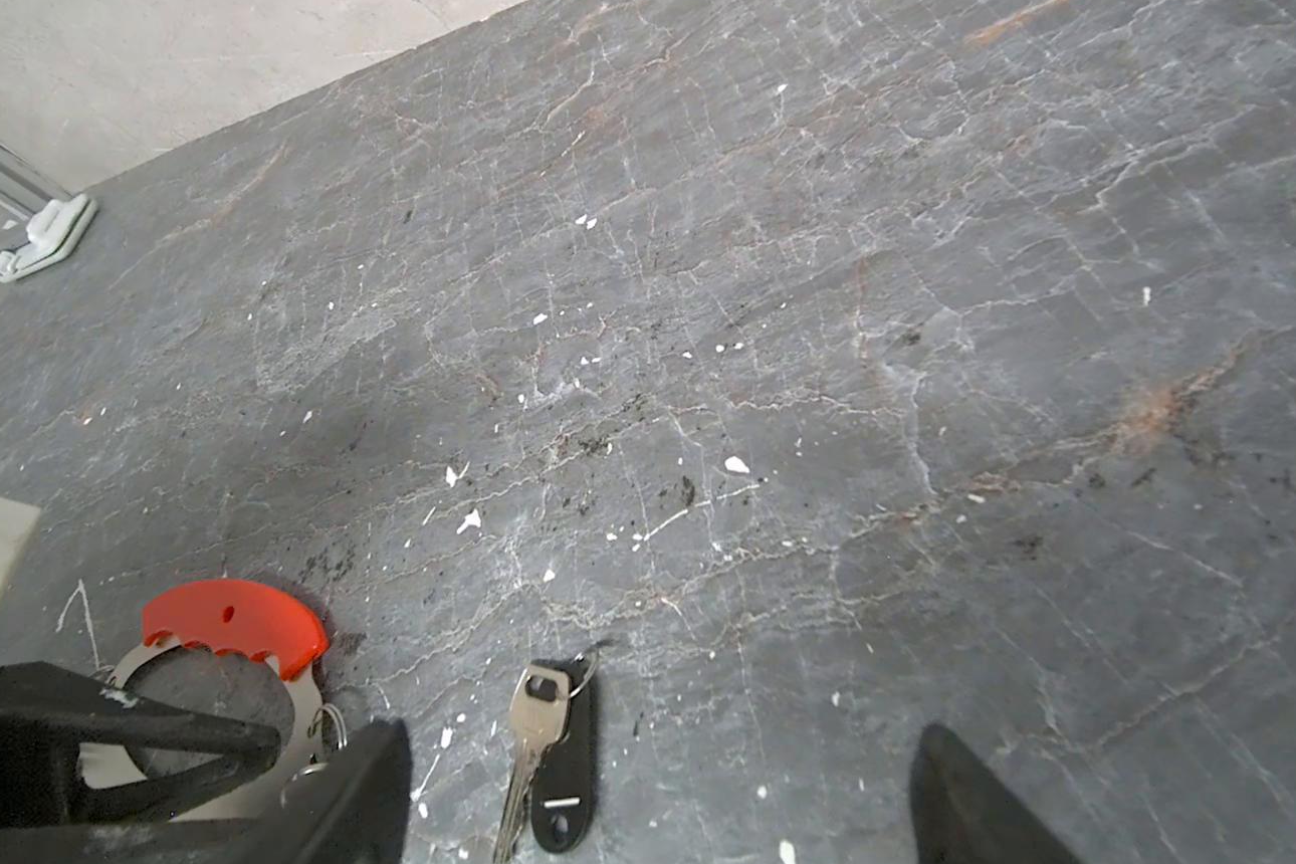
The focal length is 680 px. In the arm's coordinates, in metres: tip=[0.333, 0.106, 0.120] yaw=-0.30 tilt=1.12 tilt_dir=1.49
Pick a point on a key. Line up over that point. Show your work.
Key: at (542, 699)
Going straight down, the gripper lands at: (816, 806)
Error right in the image ≈ -0.086 m
Error up in the image ≈ 0.031 m
Image right, in the arm's axes = (cos(yaw), sin(yaw)) = (cos(-0.30), sin(-0.30)) = (0.955, -0.296)
Image up, in the arm's axes = (-sin(yaw), cos(yaw)) = (0.296, 0.955)
Move = error right * image right + error up * image up = -0.086 * (0.955, -0.296) + 0.031 * (0.296, 0.955) = (-0.073, 0.055) m
New position = tip + move = (0.333, 0.106) + (-0.073, 0.055) = (0.260, 0.161) m
Distance to move = sqrt((-0.073)^2 + 0.055^2) = 0.091 m
Already lined up (within 0.02 m)? 0.091 >= 0.02, so no
